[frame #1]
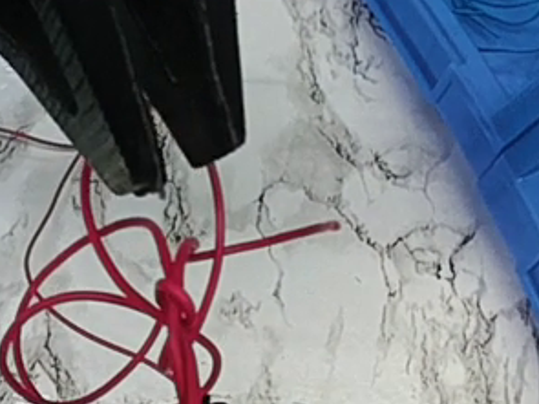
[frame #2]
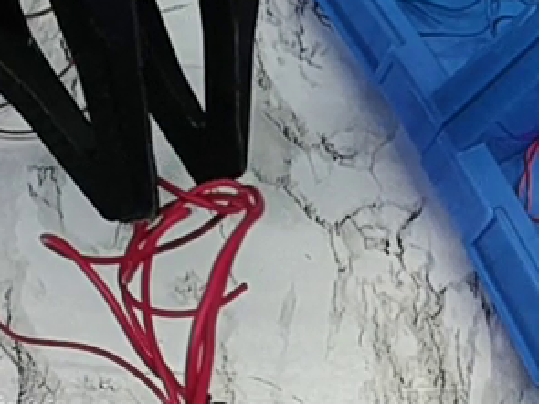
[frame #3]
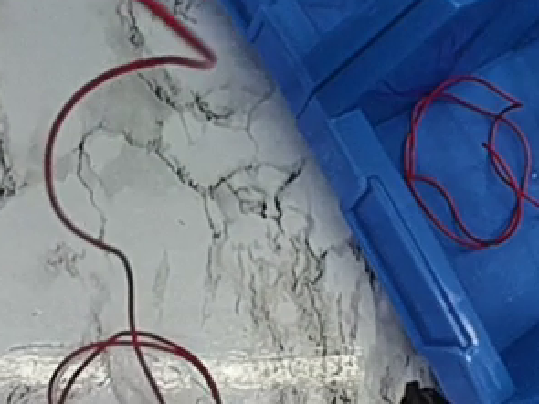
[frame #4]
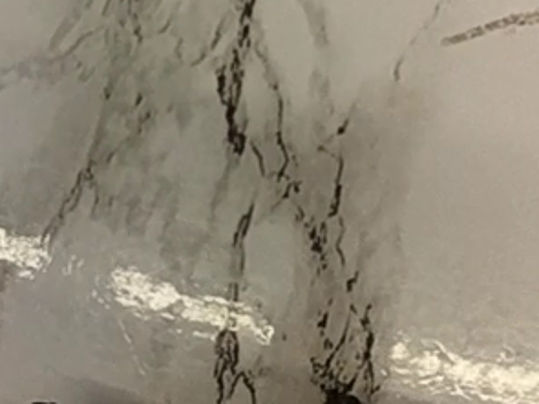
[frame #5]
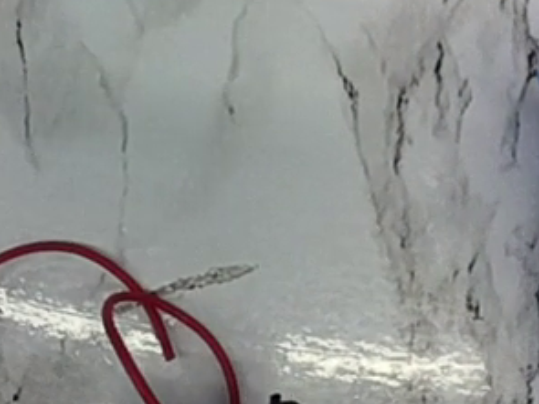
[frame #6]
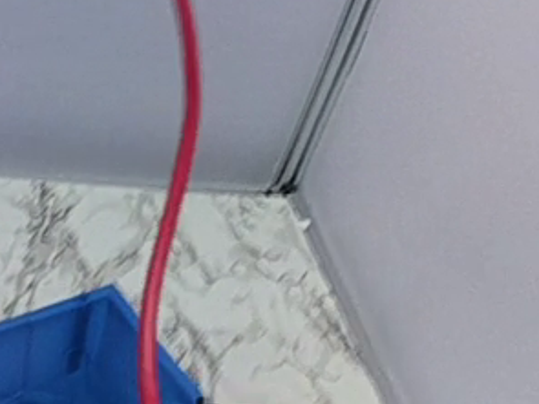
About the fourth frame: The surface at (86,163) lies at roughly 4.5 inches from the camera.
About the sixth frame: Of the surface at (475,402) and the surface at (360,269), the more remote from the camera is the surface at (360,269).
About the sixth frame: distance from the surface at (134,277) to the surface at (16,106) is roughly 10.8 inches
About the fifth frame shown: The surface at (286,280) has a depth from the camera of 4.7 inches.
